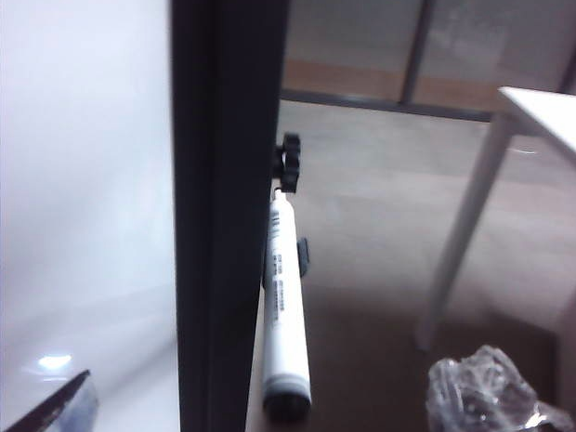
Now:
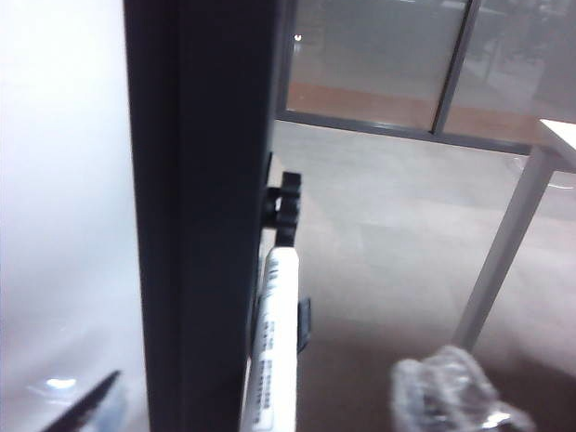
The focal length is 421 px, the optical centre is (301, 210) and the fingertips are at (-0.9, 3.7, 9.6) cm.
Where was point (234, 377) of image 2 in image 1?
[250, 303]
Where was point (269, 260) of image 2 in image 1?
[272, 210]
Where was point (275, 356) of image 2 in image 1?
[284, 278]
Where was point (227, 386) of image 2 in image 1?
[243, 310]
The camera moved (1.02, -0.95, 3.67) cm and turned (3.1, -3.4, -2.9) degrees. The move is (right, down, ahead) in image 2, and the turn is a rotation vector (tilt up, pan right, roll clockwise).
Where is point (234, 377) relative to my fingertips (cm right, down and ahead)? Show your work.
In image 1: (250, 303)
Lens distortion: small
With the camera's turn undone = (250, 303) rotated by (-3.1, 3.4, 2.9) degrees = (269, 324)
Disparity in y = 324 - 377 = -53 px
Pixels from centre = 324 - 210 = 114 px
Depth = (focal length * move down - pixels from centre * move ahead) / disparity = (421 * (-0.95) - 114 * 3.67) / (-53) = (-399.95 - 418.38) / (-53) = -818.33 / (-53) = 15.4 cm
Right of the camera = (x - centre x) * depth / focal length = (234 - 301) * 15.4 / 421 = -2.5 cm
Down from the camera = (y - centre y) * depth / focal length = (377 - 210) * 15.4 / 421 = 6.1 cm
Offset = (right, down, depth) - fingertips = (-2.5, 6.1, 15.4) - (-0.9, 3.7, 9.6) = (-1.6, 2.4, 5.8) cm
Is that point where the fingertips would close? no
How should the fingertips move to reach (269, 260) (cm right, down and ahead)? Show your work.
In image 1: (272, 210)
Lens distortion: small
With the camera's turn undone = (272, 210) rotated by (-3.1, 3.4, 2.9) degrees = (296, 232)
Disparity in y = 232 - 260 = -28 px
Pixels from centre = 232 - 210 = 22 px
Depth = (focal length * move down - pixels from centre * move ahead) / disparity = (421 * (-0.95) - 22 * 3.67) / (-28) = (-399.95 - 80.74) / (-28) = -480.69 / (-28) = 17.2 cm
Right of the camera = (x - centre x) * depth / focal length = (269 - 301) * 17.2 / 421 = -1.3 cm
Down from the camera = (y - centre y) * depth / focal length = (260 - 210) * 17.2 / 421 = 2.0 cm
Offset = (right, down, depth) - fingertips = (-1.3, 2.0, 17.2) - (-0.9, 3.7, 9.6) = (-0.4, -1.7, 7.6) cm
Is that point where the fingertips would close? no
